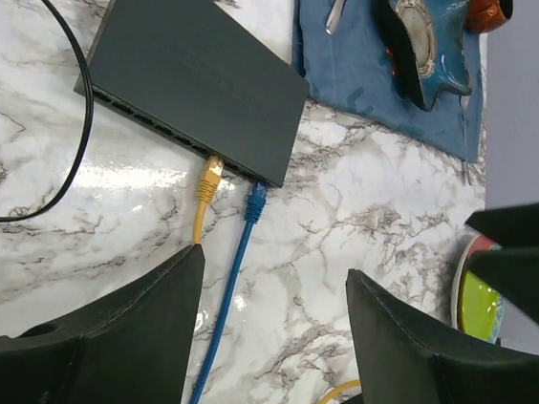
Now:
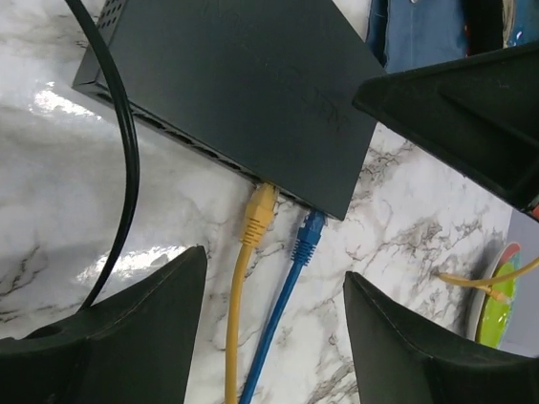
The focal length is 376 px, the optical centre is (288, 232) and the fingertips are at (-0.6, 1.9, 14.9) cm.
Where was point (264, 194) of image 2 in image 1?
[211, 163]
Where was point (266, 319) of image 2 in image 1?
[228, 269]
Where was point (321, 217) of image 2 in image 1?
[264, 186]
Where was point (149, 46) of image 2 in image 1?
[117, 61]
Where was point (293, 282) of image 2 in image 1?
[247, 237]
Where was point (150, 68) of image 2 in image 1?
[119, 73]
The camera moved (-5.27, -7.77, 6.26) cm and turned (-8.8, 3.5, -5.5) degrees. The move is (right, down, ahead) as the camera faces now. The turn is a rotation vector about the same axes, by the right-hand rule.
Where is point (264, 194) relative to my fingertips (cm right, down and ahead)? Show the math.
In image 1: (211, 163)
Lens distortion: small
Corrected for the turn = (211, 163) rotated by (8.8, -3.5, 5.5) degrees = (193, 91)
Shift in y = 91 − 194 = -103 px
Pixels from centre = 91 − 232 = -141 px
Depth = (focal length × move down − pixels from centre × move ahead) ÷ shift = (376 × (-7.77) − (-141) × 6.26) ÷ (-103) = (-2921.52 − (-882.66)) ÷ (-103) = -2038.86 ÷ (-103) = 19.8 cm
Right of the camera = (x − centre x) × depth ÷ focal length = (264 − 288) × 19.8 ÷ 376 = -1.3 cm
Down from the camera = (y − centre y) × depth ÷ focal length = (194 − 232) × 19.8 ÷ 376 = -2.0 cm
From the fingertips = (right, down, depth) − fingertips = (-1.3, -2.0, 19.8) − (-0.6, 1.9, 14.9) = (-0.7, -3.9, 4.9) cm
Between the fingers? no
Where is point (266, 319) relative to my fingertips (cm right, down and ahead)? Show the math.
In image 1: (228, 269)
Lens distortion: small
Corrected for the turn = (228, 269) rotated by (8.8, -3.5, 5.5) degrees = (204, 204)
Shift in y = 204 − 319 = -115 px
Pixels from centre = 204 − 232 = -28 px
Depth = (focal length × move down − pixels from centre × move ahead) ÷ shift = (376 × (-7.77) − (-28) × 6.26) ÷ (-115) = (-2921.52 − (-175.28)) ÷ (-115) = -2746.24 ÷ (-115) = 23.9 cm
Right of the camera = (x − centre x) × depth ÷ focal length = (266 − 288) × 23.9 ÷ 376 = -1.4 cm
Down from the camera = (y − centre y) × depth ÷ focal length = (319 − 232) × 23.9 ÷ 376 = 5.5 cm
From the fingertips = (right, down, depth) − fingertips = (-1.4, 5.5, 23.9) − (-0.6, 1.9, 14.9) = (-0.8, 3.6, 9.0) cm
Between the fingers? no
